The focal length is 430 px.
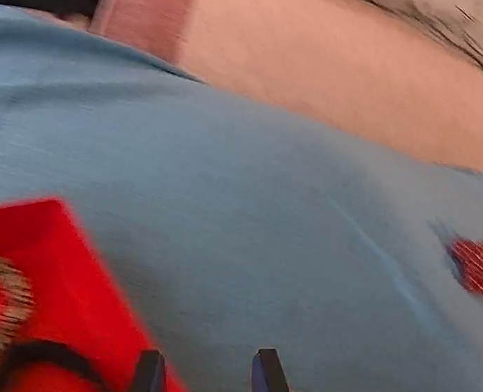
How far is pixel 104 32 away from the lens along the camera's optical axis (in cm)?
50.9

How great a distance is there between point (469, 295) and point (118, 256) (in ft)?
1.140

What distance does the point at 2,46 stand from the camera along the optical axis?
1.153 feet

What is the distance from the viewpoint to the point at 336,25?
545 millimetres

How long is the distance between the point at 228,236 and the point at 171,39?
309mm

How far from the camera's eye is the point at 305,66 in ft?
1.814

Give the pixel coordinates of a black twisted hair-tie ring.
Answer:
(47,389)

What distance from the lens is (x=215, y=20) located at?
19.74 inches

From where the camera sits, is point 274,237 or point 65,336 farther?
point 274,237

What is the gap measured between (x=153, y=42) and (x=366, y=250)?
0.350 meters

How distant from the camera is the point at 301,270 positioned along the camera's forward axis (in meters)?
0.306

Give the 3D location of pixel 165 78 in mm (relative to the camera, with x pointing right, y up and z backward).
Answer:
(-84, 136, -471)

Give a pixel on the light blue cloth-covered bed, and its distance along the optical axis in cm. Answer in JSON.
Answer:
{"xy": [5, 121], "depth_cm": 28.9}

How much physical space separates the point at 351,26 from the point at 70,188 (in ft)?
1.480

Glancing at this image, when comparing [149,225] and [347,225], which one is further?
[347,225]

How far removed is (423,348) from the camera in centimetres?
29.6

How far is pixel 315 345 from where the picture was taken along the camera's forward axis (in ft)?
0.836

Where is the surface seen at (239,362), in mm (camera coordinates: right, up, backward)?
(-1, -90, -222)

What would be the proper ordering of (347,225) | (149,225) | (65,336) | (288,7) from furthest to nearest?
1. (288,7)
2. (347,225)
3. (149,225)
4. (65,336)
